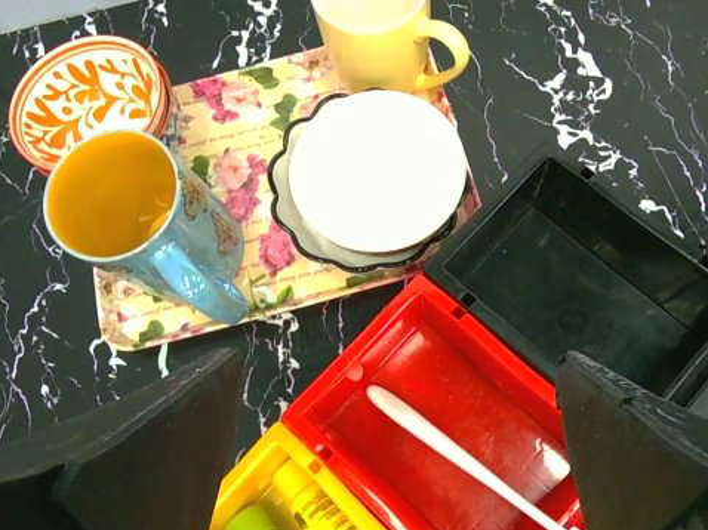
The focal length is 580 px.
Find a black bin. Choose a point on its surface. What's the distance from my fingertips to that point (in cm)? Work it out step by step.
Where the fingertips would meet: at (396, 364), depth: about 14.9 cm
Black bin: at (554, 265), depth: about 42.4 cm
Forward = object depth - fingertip depth = 42.4 - 14.9 = 27.5 cm
Right of the fingertips: about 11.3 cm
Down from the fingertips: about -3.7 cm
Straight-line distance = sqrt(forward^2 + right^2 + down^2) = sqrt(27.5^2 + 11.3^2 + (-3.7)^2) = 30.0 cm
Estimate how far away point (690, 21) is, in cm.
47.9
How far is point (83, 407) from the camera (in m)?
0.425
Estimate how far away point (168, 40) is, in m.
0.513
